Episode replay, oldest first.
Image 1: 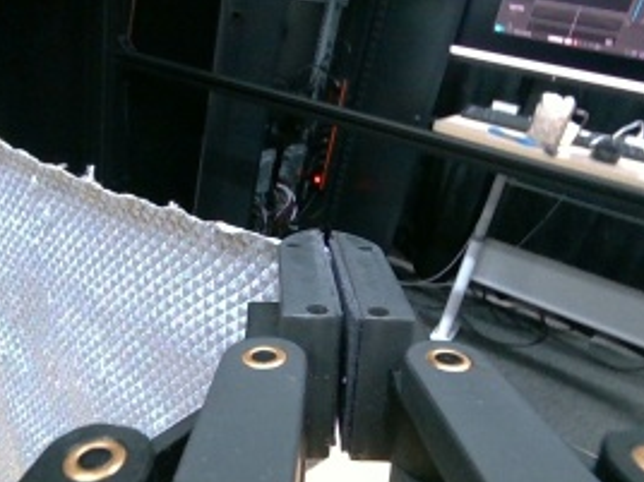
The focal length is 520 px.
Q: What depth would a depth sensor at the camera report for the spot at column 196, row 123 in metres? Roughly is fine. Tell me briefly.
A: About 1.4 m from the camera.
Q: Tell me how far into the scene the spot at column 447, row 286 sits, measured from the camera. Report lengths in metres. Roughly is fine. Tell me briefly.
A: The camera is 2.1 m from the spot at column 447, row 286.
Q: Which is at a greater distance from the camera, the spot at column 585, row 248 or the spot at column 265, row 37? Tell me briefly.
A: That's the spot at column 585, row 248.
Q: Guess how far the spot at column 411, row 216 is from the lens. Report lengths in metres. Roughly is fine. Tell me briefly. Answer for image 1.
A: It's about 2.1 m away.
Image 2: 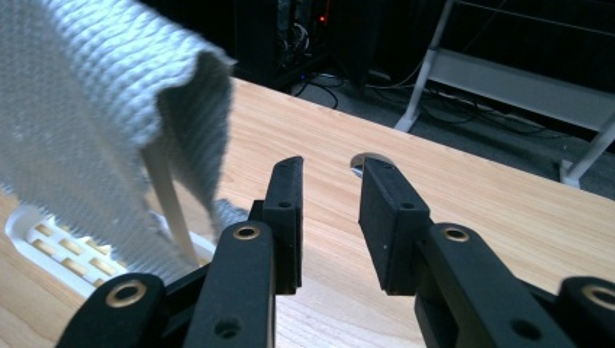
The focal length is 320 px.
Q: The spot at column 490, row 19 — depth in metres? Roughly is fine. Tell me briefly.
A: 1.5 m.
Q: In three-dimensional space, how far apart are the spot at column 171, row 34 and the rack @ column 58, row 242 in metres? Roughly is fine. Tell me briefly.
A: That's roughly 0.2 m.
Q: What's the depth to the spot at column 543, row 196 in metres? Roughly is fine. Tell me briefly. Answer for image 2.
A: 0.3 m, roughly.
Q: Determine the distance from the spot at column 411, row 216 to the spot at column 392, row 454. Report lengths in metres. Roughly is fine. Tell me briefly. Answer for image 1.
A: 2.0 m or so.
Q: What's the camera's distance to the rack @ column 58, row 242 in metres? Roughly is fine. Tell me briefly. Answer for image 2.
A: The depth is 0.2 m.
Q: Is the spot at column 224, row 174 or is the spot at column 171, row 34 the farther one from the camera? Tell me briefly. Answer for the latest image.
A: The farther one is the spot at column 224, row 174.
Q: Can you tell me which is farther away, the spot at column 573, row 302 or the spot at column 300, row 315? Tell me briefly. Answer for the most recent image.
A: That would be the spot at column 300, row 315.
